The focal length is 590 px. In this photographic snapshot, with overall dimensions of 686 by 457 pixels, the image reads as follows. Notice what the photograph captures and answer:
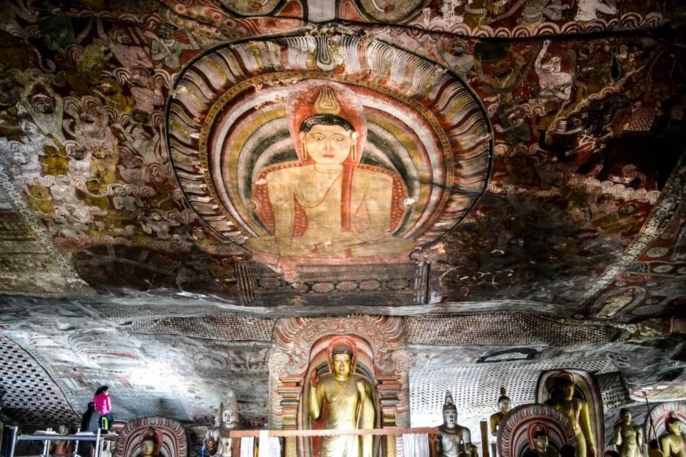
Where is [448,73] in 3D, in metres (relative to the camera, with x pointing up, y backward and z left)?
(1.34, -5.07, -0.91)

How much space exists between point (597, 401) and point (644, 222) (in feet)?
17.8

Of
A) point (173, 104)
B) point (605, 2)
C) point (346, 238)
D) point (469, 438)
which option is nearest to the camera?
point (605, 2)

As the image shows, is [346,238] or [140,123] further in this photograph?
[346,238]

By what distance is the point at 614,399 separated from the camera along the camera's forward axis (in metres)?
12.0

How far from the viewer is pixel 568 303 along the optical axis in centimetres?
868

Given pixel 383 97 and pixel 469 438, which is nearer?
pixel 383 97

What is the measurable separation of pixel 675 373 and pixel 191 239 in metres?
9.74

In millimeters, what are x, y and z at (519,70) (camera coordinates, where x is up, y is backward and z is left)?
(1343, -5008, -1504)

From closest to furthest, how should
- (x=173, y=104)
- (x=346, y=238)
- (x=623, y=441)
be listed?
(x=173, y=104)
(x=346, y=238)
(x=623, y=441)

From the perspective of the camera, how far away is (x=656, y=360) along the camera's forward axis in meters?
10.7

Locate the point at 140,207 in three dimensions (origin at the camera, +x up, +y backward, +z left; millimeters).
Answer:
(235, -6512, 2244)

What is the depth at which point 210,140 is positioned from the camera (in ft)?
18.6

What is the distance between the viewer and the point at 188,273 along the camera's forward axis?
781 centimetres

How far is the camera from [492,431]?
9.79 metres

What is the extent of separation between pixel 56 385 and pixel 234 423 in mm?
3910

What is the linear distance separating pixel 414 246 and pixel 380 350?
2746 millimetres

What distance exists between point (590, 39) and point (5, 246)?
6.73m

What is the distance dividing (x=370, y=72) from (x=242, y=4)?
125 cm

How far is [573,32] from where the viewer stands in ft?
15.5

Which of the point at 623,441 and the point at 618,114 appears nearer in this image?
the point at 618,114

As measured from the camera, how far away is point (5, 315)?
885 cm

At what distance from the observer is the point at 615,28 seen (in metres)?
4.70
